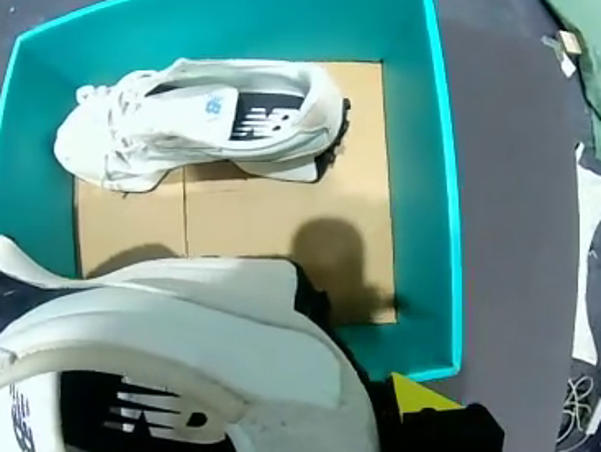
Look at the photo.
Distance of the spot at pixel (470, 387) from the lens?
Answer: Its depth is about 0.350 m.
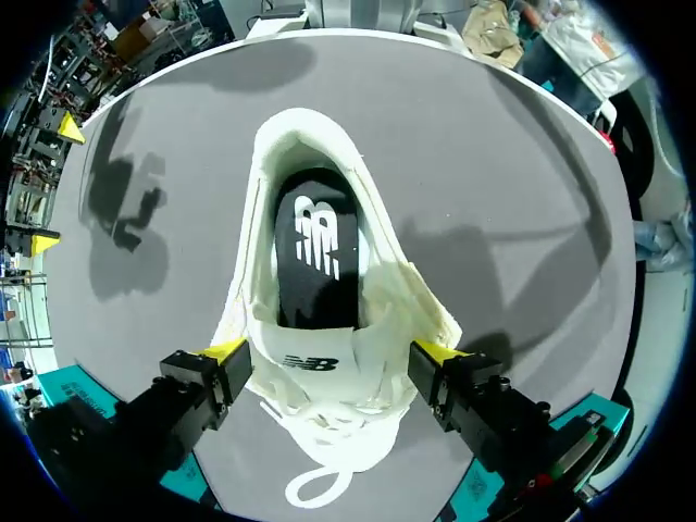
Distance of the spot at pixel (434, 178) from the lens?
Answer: Its depth is about 0.210 m.
